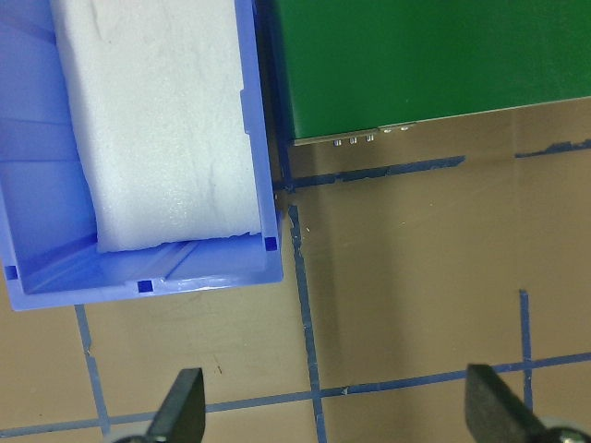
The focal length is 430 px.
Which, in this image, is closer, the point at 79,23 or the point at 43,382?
the point at 79,23

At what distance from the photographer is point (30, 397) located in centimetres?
47.3

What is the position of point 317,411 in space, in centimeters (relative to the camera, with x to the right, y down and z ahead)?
(2.2, 21.3, 48.6)

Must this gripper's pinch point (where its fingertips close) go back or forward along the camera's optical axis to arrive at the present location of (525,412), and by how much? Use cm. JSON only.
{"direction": "back", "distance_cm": 4.8}

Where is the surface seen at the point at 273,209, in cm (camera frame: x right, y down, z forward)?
(-1.8, -1.0, 31.0)

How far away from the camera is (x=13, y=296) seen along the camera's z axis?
0.313m

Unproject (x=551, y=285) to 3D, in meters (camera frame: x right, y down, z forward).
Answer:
(0.280, 0.069, 0.471)

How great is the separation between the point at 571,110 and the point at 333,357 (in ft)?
1.189

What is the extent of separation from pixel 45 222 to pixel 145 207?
86 millimetres

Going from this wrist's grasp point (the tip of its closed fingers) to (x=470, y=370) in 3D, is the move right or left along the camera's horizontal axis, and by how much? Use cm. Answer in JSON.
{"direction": "right", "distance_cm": 4.5}

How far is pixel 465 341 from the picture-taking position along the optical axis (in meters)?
0.478

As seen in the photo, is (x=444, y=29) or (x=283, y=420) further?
(x=283, y=420)

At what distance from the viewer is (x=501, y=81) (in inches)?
14.17

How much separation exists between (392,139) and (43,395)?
1.545 ft

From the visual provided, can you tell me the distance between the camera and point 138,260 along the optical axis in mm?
380

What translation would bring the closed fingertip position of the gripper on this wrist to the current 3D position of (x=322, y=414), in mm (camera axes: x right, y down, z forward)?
(16, 161, 326)

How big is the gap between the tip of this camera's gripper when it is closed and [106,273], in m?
0.255

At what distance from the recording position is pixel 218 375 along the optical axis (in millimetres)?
475

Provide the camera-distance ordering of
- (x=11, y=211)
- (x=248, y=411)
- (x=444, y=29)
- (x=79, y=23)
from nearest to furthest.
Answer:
1. (x=11, y=211)
2. (x=444, y=29)
3. (x=79, y=23)
4. (x=248, y=411)

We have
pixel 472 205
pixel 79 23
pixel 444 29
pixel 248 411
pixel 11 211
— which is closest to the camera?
pixel 11 211

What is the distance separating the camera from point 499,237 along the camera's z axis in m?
0.461

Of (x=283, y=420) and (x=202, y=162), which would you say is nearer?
(x=202, y=162)

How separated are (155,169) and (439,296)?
324mm

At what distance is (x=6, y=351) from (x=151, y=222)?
9.13 inches

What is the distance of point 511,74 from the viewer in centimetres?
35.9

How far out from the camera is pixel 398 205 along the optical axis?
45.1 cm

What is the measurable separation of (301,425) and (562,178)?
0.394 meters
